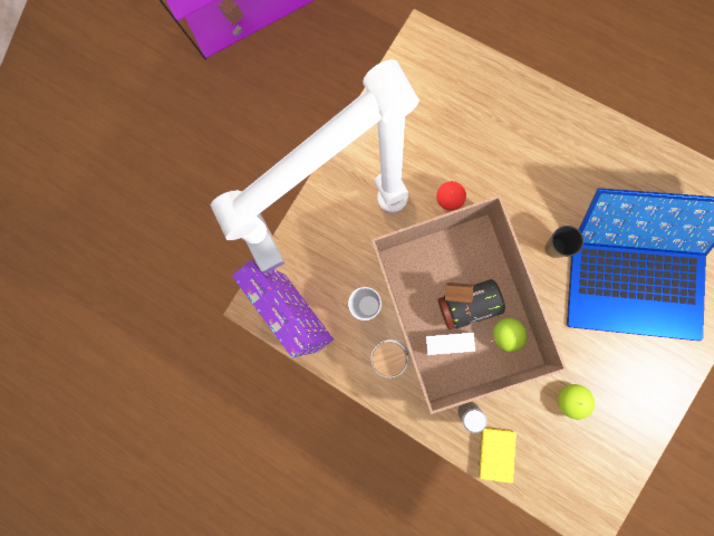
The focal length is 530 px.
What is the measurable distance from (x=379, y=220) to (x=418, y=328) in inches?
11.54

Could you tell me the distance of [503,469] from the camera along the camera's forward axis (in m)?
1.22

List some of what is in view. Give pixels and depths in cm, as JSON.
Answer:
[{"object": "block", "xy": [450, 343], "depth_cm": 125.6}, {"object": "cup", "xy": [365, 303], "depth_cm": 133.2}, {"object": "jar", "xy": [475, 309], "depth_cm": 121.9}]

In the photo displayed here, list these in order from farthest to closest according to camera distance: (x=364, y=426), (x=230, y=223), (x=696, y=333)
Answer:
(x=364, y=426)
(x=696, y=333)
(x=230, y=223)

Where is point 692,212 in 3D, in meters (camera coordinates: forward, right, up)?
(1.146, 0.729, 0.120)

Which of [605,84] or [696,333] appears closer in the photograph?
[696,333]

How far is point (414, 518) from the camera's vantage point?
2078mm

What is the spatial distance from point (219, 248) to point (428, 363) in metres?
1.30

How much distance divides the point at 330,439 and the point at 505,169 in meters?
1.34

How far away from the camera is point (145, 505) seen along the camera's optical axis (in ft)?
7.21

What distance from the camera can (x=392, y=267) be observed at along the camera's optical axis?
133.7cm

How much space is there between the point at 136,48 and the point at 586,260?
7.263ft

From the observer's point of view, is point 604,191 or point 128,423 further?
point 128,423

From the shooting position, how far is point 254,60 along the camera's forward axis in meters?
2.38

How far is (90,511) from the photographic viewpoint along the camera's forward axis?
7.286 feet

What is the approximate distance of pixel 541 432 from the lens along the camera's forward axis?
4.115 feet

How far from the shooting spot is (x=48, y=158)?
7.999 ft

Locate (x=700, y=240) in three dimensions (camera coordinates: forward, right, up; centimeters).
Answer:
(121.2, 78.9, 6.3)
